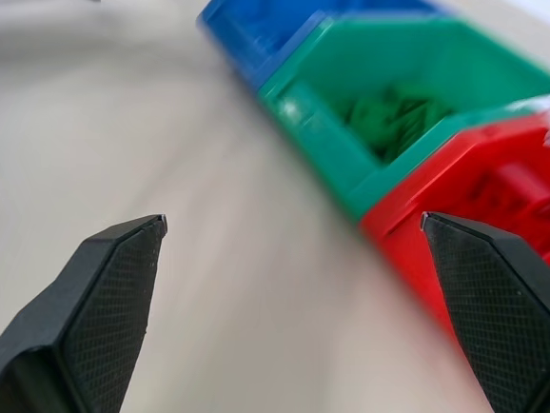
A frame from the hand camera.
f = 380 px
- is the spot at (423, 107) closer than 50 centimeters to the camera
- Yes.
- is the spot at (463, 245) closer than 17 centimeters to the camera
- Yes.
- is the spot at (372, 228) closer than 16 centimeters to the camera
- No.
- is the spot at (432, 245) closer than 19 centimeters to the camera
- Yes.
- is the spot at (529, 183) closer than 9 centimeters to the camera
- No.
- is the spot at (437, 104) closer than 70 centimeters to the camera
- Yes.
